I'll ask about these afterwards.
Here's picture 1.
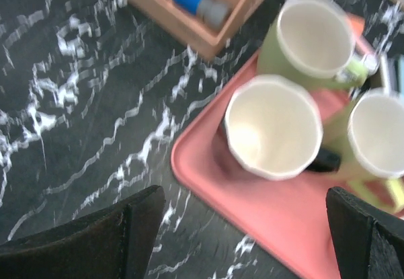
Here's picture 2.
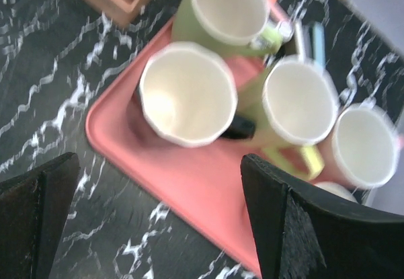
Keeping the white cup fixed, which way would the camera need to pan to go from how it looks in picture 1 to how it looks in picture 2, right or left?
Right.
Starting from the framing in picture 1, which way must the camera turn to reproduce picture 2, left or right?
Right.
